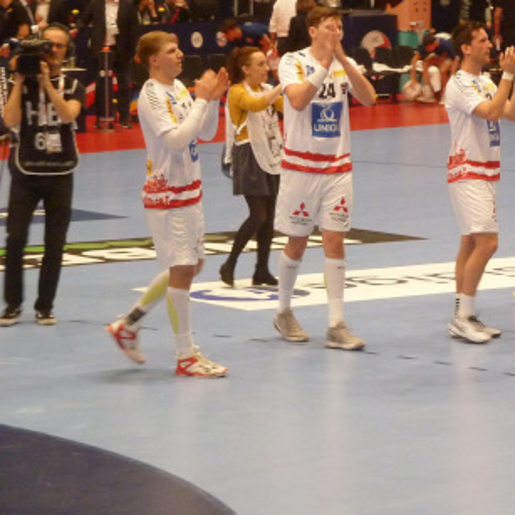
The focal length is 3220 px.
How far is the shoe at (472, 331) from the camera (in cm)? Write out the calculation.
Opposite edges: (449, 324), (491, 338)
Actual span parallel to the image plane ≈ 26.1 cm
Apparent span = √((491 − 449)² + (338 − 324)²) = 44 px
Depth = focal length × actual span / apparent span = 3220 × 26.1 / 44 = 1910.0 cm
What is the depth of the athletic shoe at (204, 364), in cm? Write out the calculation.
Opposite edges: (176, 363), (227, 368)
Actual span parallel to the image plane ≈ 28.6 cm
Apparent span = √((227 − 176)² + (368 − 363)²) = 51 px
Depth = focal length × actual span / apparent span = 3220 × 28.6 / 51 = 1805.7 cm
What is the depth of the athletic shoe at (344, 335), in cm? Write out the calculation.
Opposite edges: (324, 343), (364, 343)
Actual span parallel to the image plane ≈ 23.0 cm
Apparent span = 364 − 324 = 40 px
Depth = focal length × actual span / apparent span = 3220 × 23.0 / 40 = 1851.5 cm
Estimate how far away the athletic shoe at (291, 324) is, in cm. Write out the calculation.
Opposite edges: (278, 311), (299, 342)
Actual span parallel to the image plane ≈ 22.1 cm
Apparent span = √((299 − 278)² + (342 − 311)²) = 37 px
Depth = focal length × actual span / apparent span = 3220 × 22.1 / 37 = 1923.3 cm
